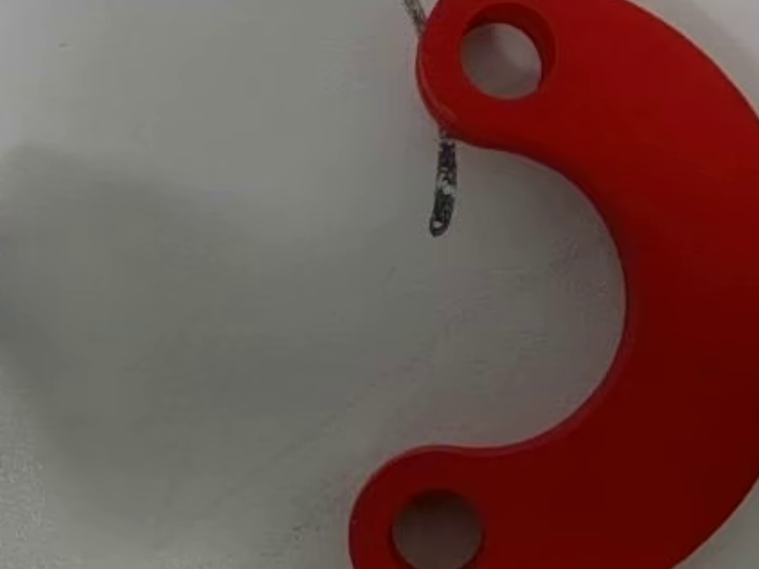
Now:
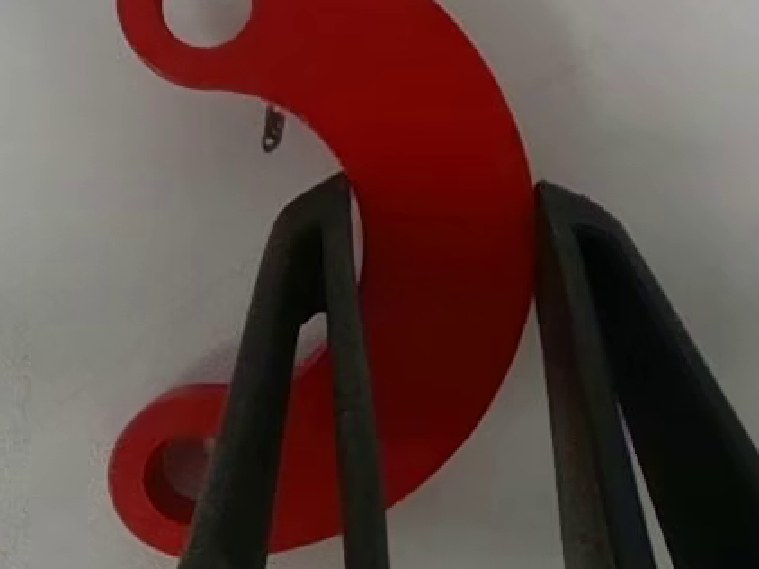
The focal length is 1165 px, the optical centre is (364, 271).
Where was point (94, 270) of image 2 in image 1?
[248, 356]
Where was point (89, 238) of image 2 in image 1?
[243, 321]
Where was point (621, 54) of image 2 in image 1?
out of view
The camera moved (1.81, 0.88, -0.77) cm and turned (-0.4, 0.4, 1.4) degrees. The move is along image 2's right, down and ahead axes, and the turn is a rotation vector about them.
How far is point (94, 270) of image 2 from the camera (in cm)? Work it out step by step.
Match in image 1: (248, 356)
Lens distortion: small
Corrected for the turn = (248, 356) rotated by (0.4, -0.4, -1.4) degrees = (242, 351)
Disparity in x = 242 - 94 = 148 px
Pixels from centre = 242 - 364 = -122 px
Depth = (focal length * move right - pixels from centre * move ahead) / disparity = (1165 * 1.81 - (-122) * (-0.77)) / 148 = (2108.65 - 93.94) / 148 = 2014.71 / 148 = 13.6 cm
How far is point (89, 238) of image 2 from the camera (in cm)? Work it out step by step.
Match in image 1: (243, 321)
Lens distortion: small
Corrected for the turn = (243, 321) rotated by (0.4, -0.4, -1.4) degrees = (236, 316)
Disparity in x = 236 - 89 = 147 px
Pixels from centre = 236 - 364 = -128 px
Depth = (focal length * move right - pixels from centre * move ahead) / disparity = (1165 * 1.81 - (-128) * (-0.77)) / 147 = (2108.65 - 98.56) / 147 = 2010.09 / 147 = 13.7 cm
